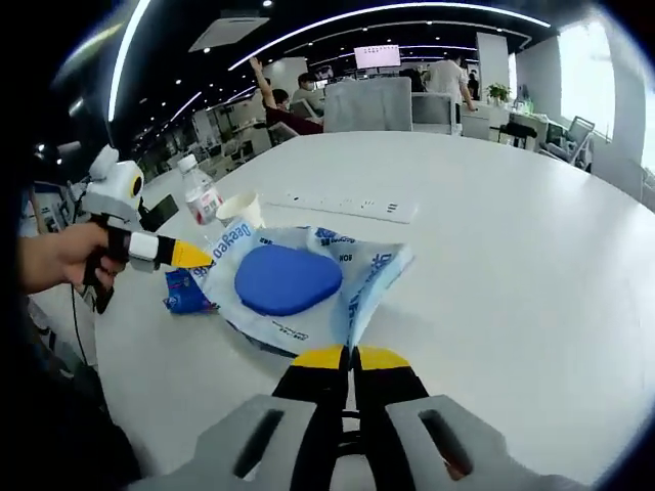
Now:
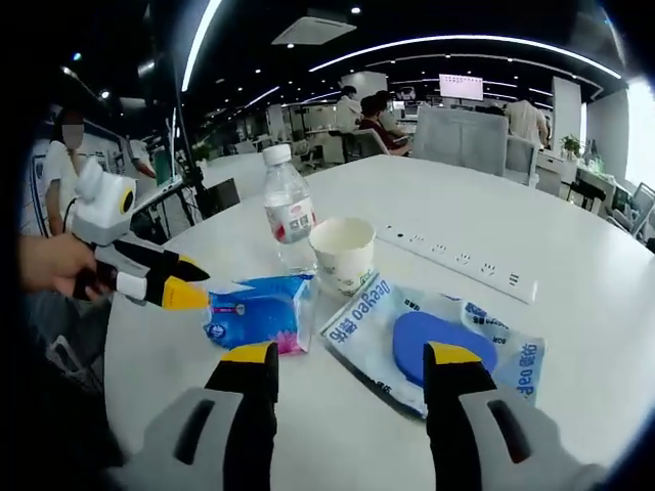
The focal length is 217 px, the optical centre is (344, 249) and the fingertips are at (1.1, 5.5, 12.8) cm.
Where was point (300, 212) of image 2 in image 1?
[209, 199]
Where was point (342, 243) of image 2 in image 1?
[236, 209]
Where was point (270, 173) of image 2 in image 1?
[185, 178]
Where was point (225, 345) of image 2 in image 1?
[178, 311]
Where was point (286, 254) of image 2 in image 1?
[207, 233]
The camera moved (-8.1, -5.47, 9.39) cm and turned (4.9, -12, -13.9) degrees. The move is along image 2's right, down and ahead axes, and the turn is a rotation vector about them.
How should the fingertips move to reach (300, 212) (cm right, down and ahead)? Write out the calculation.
Same point in image 1: (209, 199)
Lens distortion: too large to triangulate
Depth by eye ≈ 25.5 cm
Right of the camera ≈ -5.3 cm
Down from the camera ≈ -4.5 cm
Offset = (right, down, depth) − fingertips = (-5.3, -4.5, 25.5) − (1.1, 5.5, 12.8) = (-6.4, -10.0, 12.7) cm
Between the fingers? no
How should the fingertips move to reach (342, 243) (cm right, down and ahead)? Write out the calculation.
Same point in image 1: (236, 209)
Lens distortion: too large to triangulate
Depth by eye ≈ 26.1 cm
Right of the camera = (x − centre x) × depth ÷ focal length = (342 − 344) × 26.1 ÷ 217 = -0.2 cm
Down from the camera = (y − centre y) × depth ÷ focal length = (243 − 249) × 26.1 ÷ 217 = -0.7 cm
Offset = (right, down, depth) − fingertips = (-0.2, -0.7, 26.1) − (1.1, 5.5, 12.8) = (-1.3, -6.2, 13.3) cm
Between the fingers? no
